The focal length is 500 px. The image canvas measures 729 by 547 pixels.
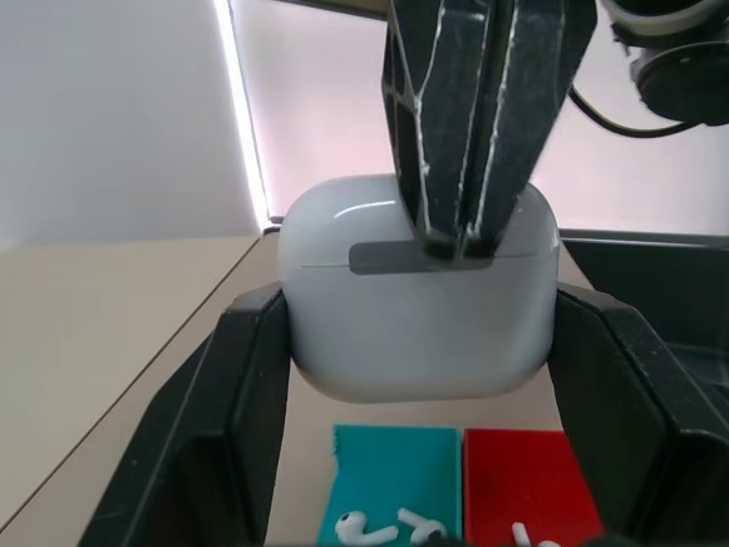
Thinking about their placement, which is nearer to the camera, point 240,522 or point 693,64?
point 240,522

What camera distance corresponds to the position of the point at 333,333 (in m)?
0.090

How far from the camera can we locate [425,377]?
90 mm

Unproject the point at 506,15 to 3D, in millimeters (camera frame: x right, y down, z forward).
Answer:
(20, -36, 68)

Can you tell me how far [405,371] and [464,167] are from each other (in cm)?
4.1

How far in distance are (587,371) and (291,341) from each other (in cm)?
5.3

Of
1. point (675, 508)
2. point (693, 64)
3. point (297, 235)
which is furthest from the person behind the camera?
point (693, 64)

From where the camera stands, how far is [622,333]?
72mm

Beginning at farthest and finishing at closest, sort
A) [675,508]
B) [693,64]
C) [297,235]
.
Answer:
1. [693,64]
2. [297,235]
3. [675,508]

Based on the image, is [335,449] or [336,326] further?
[335,449]

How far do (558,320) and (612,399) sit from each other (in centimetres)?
2.4

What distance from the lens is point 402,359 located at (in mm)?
90

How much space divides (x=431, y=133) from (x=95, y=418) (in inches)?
15.52

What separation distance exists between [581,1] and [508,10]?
0.012 m

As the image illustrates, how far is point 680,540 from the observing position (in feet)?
0.203

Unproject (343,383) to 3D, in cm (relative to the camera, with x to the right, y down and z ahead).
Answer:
(-0.4, 2.0, 9.2)

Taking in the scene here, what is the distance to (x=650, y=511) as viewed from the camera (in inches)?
2.49

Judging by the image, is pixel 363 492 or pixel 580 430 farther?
pixel 363 492

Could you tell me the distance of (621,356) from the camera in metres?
0.069

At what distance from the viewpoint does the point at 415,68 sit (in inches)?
2.65

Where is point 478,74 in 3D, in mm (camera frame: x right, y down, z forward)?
(15, -27, 65)

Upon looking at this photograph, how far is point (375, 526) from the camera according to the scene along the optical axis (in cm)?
25.4
